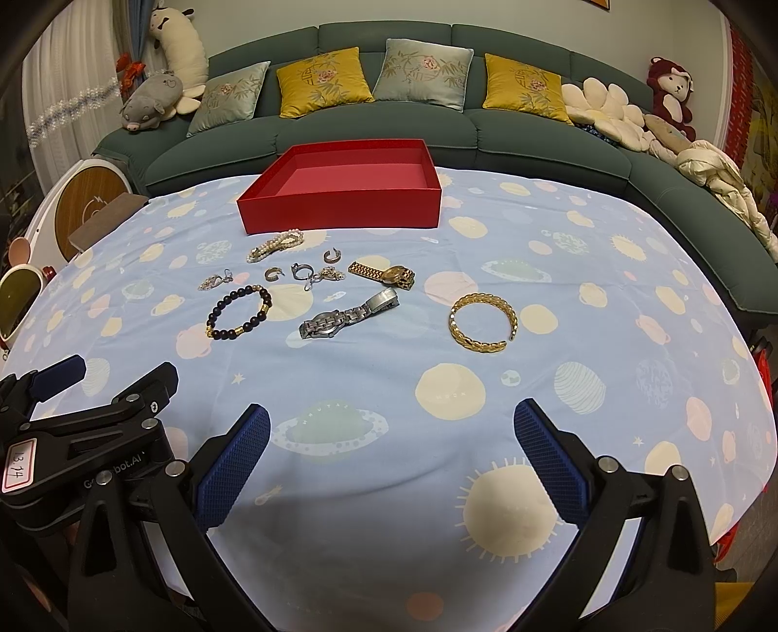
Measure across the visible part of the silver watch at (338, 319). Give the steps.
Actual size ≈ 8.3 cm
Opposite edges: (300, 334), (397, 298)
Size in the image = sqrt((397 - 300)^2 + (334 - 298)^2) = 103 px
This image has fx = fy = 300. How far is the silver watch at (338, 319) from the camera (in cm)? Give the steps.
Distance from the camera = focal length * actual size / size in the image = 300 * 8.3 / 103 = 24.2 cm
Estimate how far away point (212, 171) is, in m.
0.906
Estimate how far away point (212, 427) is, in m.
0.172
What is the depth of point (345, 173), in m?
0.461
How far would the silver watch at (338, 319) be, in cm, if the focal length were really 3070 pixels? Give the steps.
Distance from the camera = focal length * actual size / size in the image = 3070 * 8.3 / 103 = 247.4 cm
